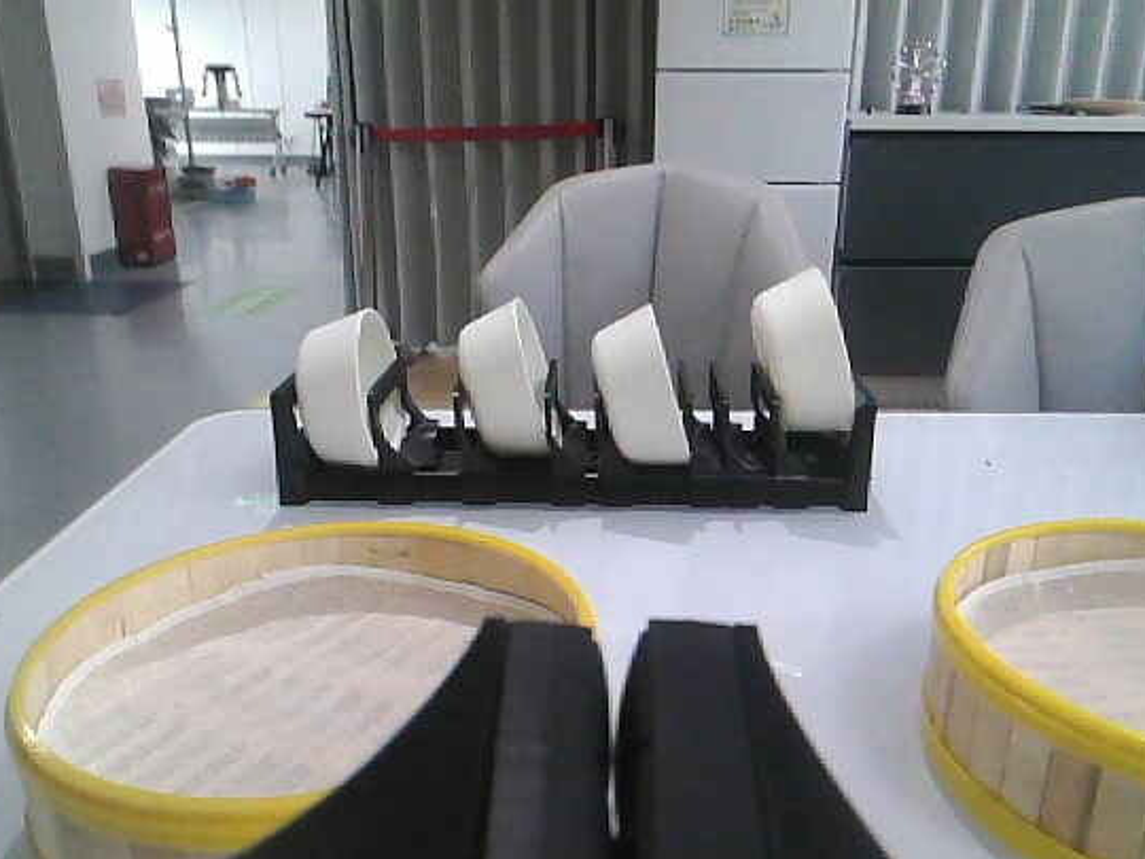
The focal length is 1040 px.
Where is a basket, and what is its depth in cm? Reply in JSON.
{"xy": [132, 815], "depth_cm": 32.0}
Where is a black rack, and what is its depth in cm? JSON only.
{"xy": [764, 465], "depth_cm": 73.3}
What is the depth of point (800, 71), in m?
3.08
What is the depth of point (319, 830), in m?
0.07
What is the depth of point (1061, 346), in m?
1.05
